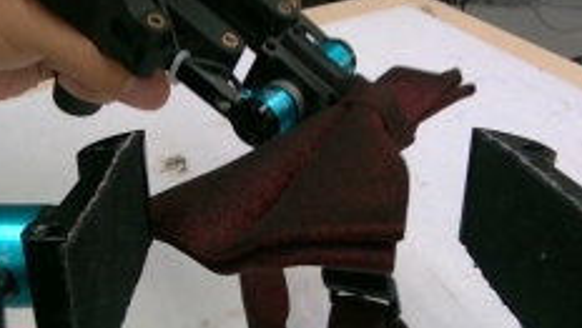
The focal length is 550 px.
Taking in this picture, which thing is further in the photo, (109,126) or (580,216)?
(109,126)

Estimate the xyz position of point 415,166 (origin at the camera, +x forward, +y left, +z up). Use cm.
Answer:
(39.2, -8.6, -0.1)

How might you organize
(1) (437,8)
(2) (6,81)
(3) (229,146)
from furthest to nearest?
(1) (437,8)
(3) (229,146)
(2) (6,81)

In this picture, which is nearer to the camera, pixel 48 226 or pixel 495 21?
pixel 48 226

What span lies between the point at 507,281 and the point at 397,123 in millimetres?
54

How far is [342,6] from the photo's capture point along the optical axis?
2.295ft

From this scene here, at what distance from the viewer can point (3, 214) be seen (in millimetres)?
76

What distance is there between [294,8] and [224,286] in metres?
0.172

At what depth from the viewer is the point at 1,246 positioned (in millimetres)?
72

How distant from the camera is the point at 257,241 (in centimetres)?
10.4

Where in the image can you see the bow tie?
[309, 196]

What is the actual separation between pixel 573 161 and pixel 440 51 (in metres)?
0.193

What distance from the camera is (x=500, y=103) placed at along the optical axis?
0.459 m

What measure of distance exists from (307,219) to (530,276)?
0.038 metres

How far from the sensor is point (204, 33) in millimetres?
166

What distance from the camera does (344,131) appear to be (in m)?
0.123

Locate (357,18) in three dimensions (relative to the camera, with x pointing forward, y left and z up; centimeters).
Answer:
(61.8, -7.4, 16.5)

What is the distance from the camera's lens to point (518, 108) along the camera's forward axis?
1.480 feet
